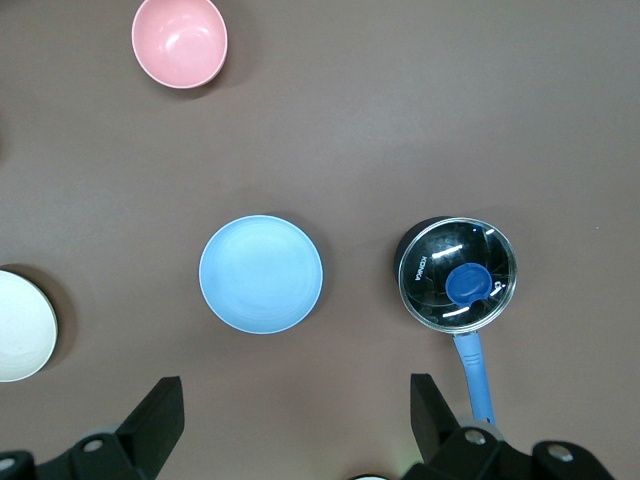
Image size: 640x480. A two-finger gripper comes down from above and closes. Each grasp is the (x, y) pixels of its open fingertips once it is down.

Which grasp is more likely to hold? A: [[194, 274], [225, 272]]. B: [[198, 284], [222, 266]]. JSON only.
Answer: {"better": "A", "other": "slips"}

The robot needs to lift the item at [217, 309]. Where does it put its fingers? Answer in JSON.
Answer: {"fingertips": [[195, 275], [225, 275]]}

